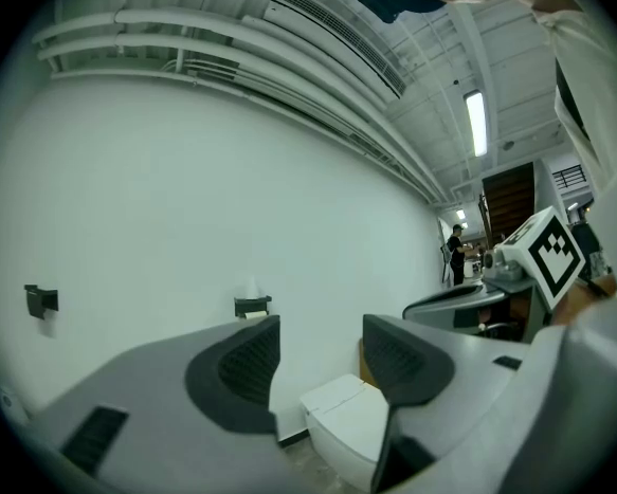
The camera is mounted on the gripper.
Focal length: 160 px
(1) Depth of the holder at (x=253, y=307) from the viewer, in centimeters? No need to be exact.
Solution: It's roughly 71 cm from the lens.
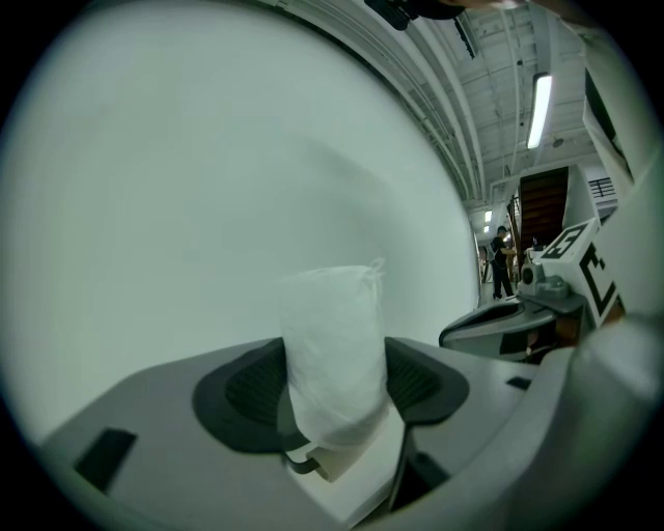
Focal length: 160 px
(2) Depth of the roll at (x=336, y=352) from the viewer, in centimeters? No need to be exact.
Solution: It's roughly 7 cm from the lens.
